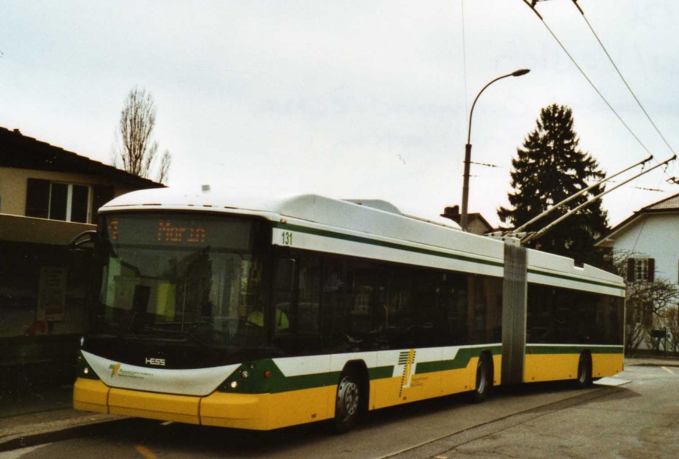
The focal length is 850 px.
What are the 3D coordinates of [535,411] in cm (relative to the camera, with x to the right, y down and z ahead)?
(328, 304, 1415)

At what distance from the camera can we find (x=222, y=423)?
8.63m

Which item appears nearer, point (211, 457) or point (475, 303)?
point (211, 457)

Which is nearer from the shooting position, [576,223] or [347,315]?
[347,315]

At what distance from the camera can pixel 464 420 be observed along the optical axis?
41.8 feet

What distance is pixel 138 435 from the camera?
32.3 ft

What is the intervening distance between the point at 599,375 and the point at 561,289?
339cm

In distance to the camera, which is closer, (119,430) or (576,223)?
(119,430)

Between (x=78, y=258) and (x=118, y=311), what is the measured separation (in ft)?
16.5

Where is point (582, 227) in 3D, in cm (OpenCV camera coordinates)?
(1563, -10, 5425)

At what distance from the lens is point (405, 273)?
1228cm

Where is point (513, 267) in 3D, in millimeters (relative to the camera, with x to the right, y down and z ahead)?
(3500, 761, 16955)

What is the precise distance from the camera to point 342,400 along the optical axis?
10.5m

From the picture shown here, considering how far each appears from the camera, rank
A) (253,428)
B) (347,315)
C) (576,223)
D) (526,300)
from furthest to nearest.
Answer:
(576,223) → (526,300) → (347,315) → (253,428)

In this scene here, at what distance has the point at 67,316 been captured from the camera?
543 inches

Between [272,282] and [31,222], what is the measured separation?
14.6ft

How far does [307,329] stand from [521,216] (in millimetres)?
47560

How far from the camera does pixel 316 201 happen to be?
9.96 m

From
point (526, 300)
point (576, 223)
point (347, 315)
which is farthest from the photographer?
point (576, 223)

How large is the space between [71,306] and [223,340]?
6.06 m

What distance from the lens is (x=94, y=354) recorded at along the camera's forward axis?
30.4ft

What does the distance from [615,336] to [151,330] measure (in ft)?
52.2

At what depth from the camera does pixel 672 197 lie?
61.3 meters
